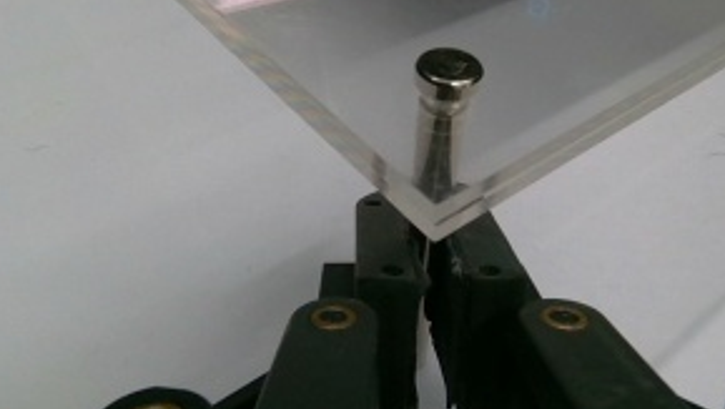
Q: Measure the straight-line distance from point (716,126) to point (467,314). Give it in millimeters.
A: Estimated: 145mm.
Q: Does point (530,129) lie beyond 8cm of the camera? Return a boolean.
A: true
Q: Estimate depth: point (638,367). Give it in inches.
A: Estimated at 2.4in.
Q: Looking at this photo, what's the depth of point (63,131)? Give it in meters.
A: The camera is 0.137m from point (63,131).
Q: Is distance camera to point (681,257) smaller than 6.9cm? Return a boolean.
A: false
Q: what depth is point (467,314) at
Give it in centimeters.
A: It's 7.6cm away.
